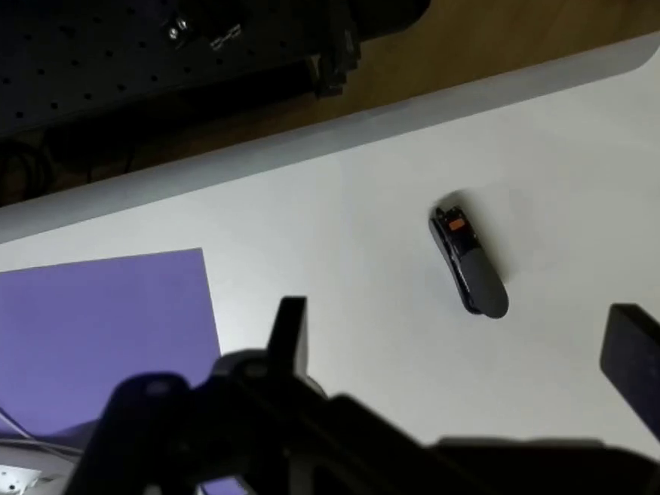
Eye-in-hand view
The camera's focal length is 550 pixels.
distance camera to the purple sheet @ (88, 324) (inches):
23.4
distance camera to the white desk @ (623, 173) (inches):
24.7
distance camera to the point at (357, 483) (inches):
3.2
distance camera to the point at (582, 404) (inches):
26.1
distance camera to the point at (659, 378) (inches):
5.1
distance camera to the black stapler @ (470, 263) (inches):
22.6
